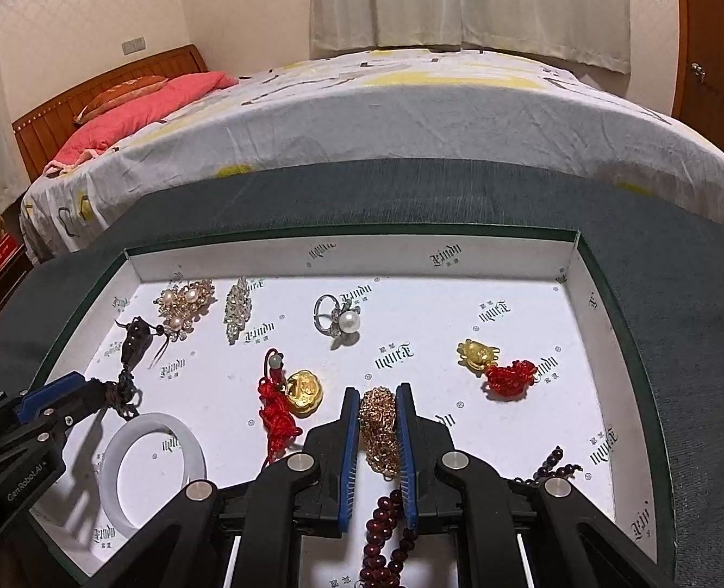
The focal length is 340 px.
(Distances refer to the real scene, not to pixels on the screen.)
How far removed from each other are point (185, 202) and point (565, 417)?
0.483 meters

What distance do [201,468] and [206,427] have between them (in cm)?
2.4

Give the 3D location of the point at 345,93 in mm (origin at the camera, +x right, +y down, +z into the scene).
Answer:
(-24, -266, 383)

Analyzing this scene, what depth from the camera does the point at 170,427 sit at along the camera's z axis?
136mm

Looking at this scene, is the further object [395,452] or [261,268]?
[261,268]

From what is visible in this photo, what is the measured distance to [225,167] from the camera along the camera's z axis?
47.4 centimetres

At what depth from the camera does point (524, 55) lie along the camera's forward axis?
46.18 inches

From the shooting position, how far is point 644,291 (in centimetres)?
16.5

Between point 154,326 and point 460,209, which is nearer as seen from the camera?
point 154,326

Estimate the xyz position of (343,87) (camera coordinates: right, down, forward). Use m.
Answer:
(-0.030, -0.294, 0.409)

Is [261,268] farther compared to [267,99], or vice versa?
[267,99]

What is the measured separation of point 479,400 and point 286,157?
42.0cm

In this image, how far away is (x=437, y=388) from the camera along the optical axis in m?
0.141

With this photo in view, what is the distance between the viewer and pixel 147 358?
0.590 ft

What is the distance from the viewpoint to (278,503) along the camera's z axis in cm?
6.0

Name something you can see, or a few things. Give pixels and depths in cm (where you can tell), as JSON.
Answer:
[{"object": "gold chain", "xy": [379, 424]}, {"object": "tray", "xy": [599, 299], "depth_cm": 13.1}, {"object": "bed", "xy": [401, 108], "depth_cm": 36.7}, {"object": "bangle", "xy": [156, 473]}]

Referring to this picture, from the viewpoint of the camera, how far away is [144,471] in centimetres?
12.4

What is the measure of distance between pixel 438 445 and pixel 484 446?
0.051 m
